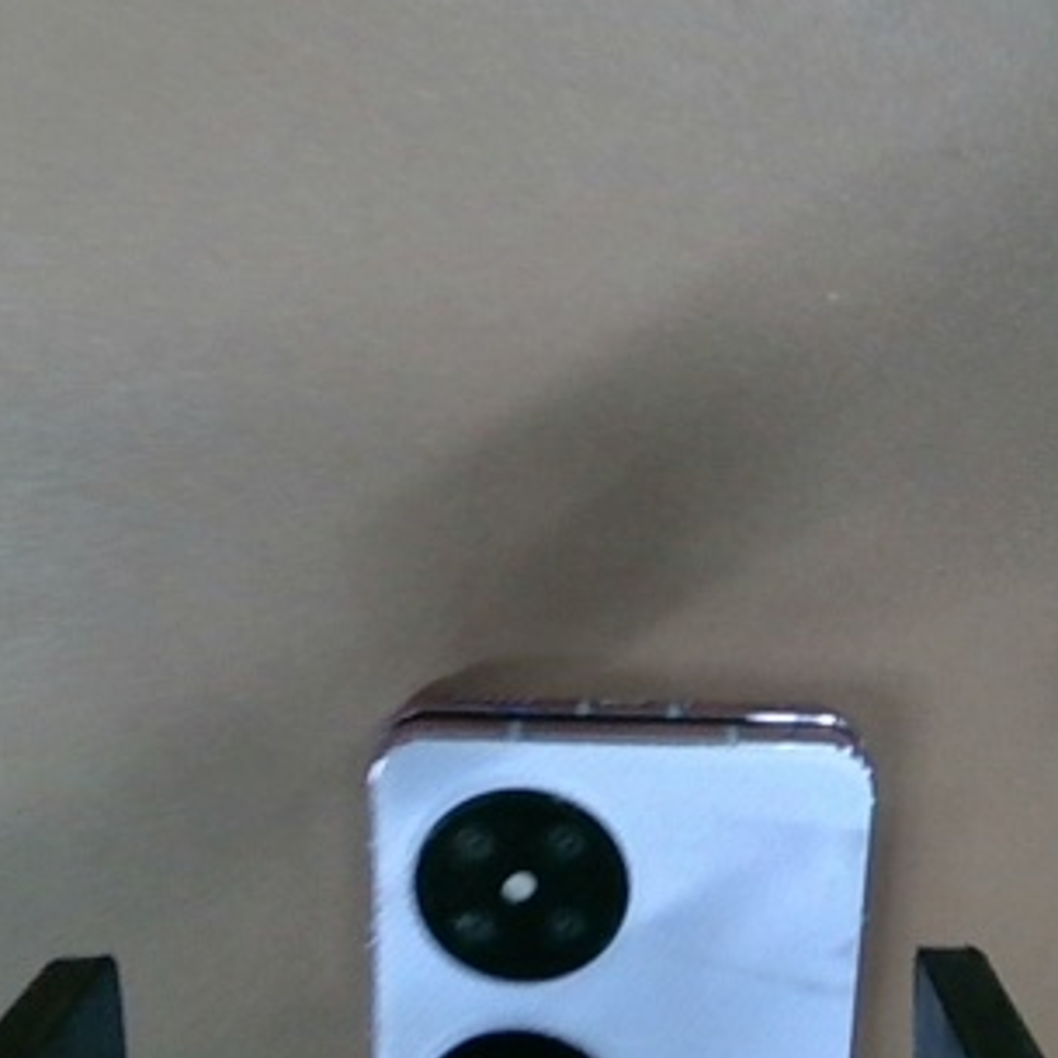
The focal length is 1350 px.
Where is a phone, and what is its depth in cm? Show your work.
Location: (619, 882)
Edges: (376, 962), (858, 962)
Span in pixels = 858 - 376 = 482 px
Actual span ≈ 7.1 cm
Depth = focal length · actual span / span in pixels = 1350 · 7.1 / 482 = 19.9 cm
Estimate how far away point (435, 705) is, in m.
0.201
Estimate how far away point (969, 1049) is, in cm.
12.5
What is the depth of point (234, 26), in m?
0.183
